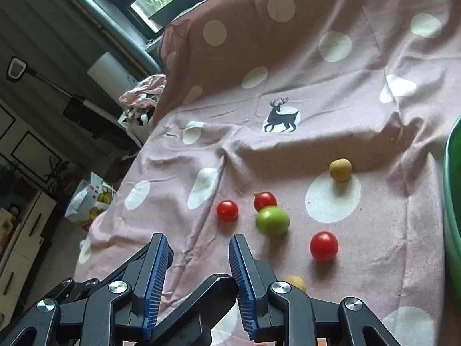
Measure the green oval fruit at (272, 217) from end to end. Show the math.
Real size ≈ 3.2 cm
Endpoints: (272, 206), (272, 236)
Size in pixels = 236 - 206 = 30 px
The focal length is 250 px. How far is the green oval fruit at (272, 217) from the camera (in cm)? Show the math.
Depth = focal length × real size / size in pixels = 250 × 3.2 / 30 = 26.7 cm
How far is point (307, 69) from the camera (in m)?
0.39
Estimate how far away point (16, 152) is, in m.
1.85
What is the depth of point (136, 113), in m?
0.77
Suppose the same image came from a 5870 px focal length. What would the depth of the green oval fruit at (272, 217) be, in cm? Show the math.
Depth = focal length × real size / size in pixels = 5870 × 3.2 / 30 = 626.1 cm
